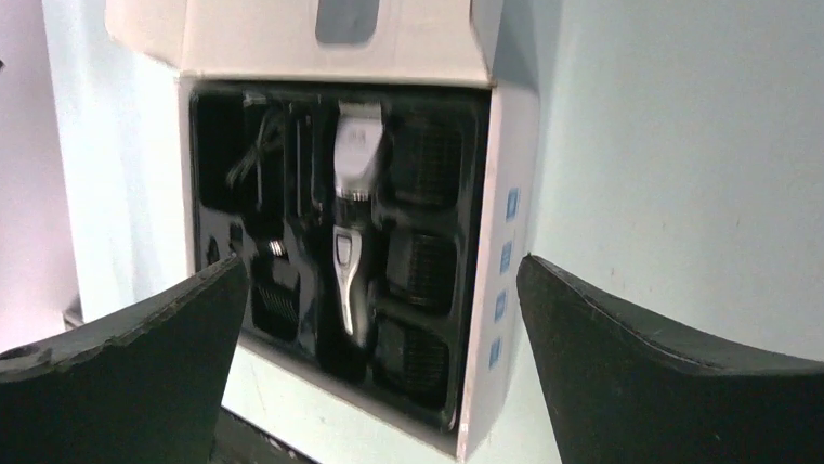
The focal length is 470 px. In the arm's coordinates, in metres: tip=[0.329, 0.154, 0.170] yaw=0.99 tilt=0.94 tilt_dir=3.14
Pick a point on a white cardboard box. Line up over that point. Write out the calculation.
White cardboard box: at (375, 14)
Where the gripper would land: (542, 207)
Error right in the picture ≈ -0.077 m
Error up in the picture ≈ 0.108 m
Picture right, in the arm's axes = (cos(yaw), sin(yaw)) = (cos(0.99), sin(0.99)) = (0.549, 0.836)
Picture up, in the arm's axes = (-sin(yaw), cos(yaw)) = (-0.836, 0.549)
Move = error right × picture right + error up × picture up = -0.077 × (0.549, 0.836) + 0.108 × (-0.836, 0.549) = (-0.133, -0.005) m
Target = tip + move = (0.329, 0.154) + (-0.133, -0.005) = (0.196, 0.149) m
Length of the move = √((-0.133)² + (-0.005)²) = 0.133 m
Lined up already (within 0.02 m)? 0.133 ≥ 0.02, so no
